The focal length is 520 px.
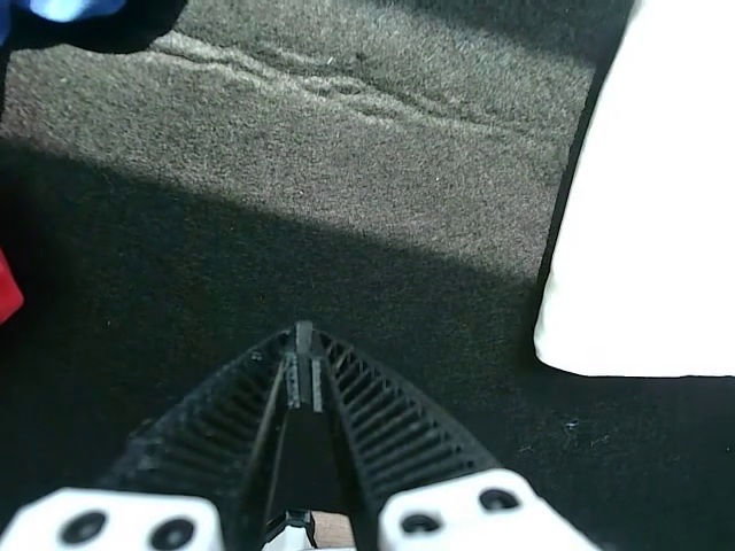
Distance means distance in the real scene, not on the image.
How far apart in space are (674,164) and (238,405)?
0.19 meters

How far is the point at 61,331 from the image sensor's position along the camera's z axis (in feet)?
0.73

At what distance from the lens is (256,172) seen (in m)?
0.20

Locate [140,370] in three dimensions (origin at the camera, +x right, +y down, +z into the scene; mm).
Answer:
(-93, 45, 228)

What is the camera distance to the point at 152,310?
0.22 metres

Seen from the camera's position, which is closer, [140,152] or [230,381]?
[230,381]

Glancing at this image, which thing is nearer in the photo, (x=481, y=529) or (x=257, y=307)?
(x=481, y=529)

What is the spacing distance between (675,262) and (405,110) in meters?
0.12

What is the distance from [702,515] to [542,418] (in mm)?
106

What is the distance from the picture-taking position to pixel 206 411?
0.10 m

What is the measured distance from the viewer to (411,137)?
0.20 metres

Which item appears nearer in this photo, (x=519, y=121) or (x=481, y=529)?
(x=481, y=529)

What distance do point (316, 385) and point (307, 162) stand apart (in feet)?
0.34

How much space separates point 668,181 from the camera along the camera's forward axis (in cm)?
20.3

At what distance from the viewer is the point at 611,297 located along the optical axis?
0.708ft

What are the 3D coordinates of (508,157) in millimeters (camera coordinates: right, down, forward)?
(59, -43, 203)

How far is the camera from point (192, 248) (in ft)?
0.70

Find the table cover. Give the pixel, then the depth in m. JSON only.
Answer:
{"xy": [346, 150], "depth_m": 0.201}
